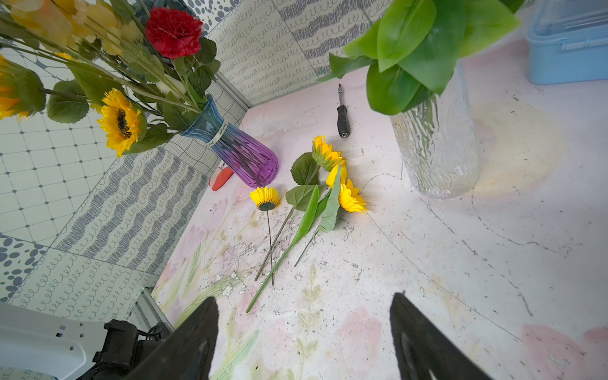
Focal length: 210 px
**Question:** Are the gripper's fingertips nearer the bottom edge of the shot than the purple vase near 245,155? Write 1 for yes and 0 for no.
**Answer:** 1

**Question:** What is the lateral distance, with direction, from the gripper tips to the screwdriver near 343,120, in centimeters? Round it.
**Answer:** right: 9

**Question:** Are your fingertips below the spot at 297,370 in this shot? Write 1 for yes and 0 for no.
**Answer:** 0

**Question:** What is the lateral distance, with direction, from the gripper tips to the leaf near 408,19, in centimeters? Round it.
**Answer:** right: 7

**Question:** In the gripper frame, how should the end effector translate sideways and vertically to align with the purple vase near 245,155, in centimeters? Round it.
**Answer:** left: 13, down: 7

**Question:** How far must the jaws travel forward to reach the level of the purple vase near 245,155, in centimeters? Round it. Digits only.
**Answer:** 41

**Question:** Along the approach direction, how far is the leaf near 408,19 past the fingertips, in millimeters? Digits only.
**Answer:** 105

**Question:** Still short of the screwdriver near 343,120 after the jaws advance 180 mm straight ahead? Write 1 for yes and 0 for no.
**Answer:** 1

